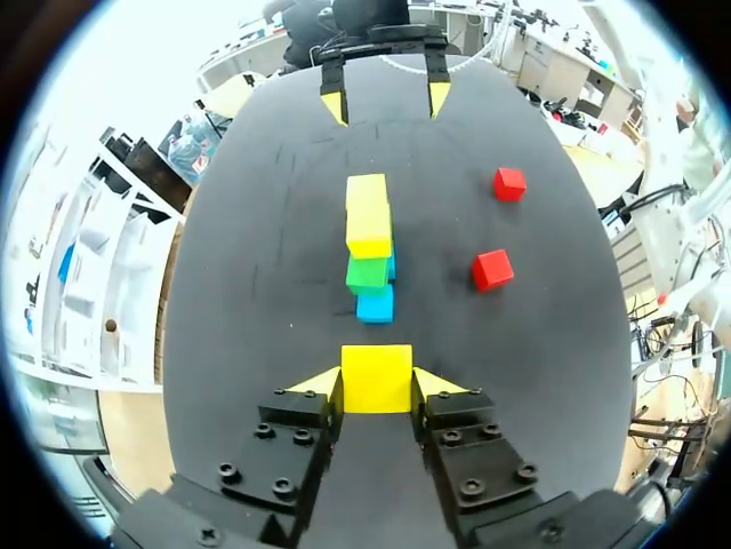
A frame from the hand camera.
hey which is further back, the yellow cube located at column 376, row 379 or the surface at column 387, row 128
Answer in a sentence. In terms of distance to the camera, between the yellow cube located at column 376, row 379 and the surface at column 387, row 128 the larger belongs to the surface at column 387, row 128.
How much distance separates the camera from the surface at column 210, row 340? Answer in a sentence. The range from the camera to the surface at column 210, row 340 is 9.7 inches.
With the surface at column 462, row 404 as zero, what's the depth of the surface at column 414, row 149? Answer in a sentence. Subtracting the depth of the surface at column 462, row 404 from that of the surface at column 414, row 149 gives 9.2 inches.
Who is nearer to the camera, the surface at column 183, row 237 or the surface at column 544, row 384? Answer in a sentence. The surface at column 183, row 237 and the surface at column 544, row 384 differ in depth, and the closer of them is the surface at column 544, row 384.
